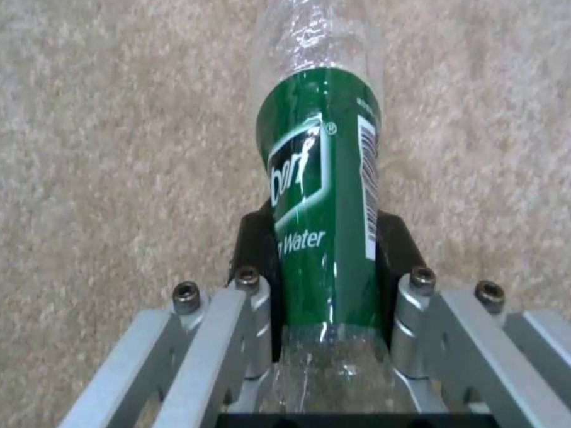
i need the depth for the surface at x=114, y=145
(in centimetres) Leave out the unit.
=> 16.9
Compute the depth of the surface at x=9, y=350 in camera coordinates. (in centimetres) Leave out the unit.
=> 13.4
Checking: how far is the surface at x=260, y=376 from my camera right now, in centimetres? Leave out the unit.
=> 9.2
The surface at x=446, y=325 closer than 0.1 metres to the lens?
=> Yes
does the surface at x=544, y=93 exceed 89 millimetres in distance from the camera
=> Yes
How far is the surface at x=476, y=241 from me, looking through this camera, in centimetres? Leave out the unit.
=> 15.4
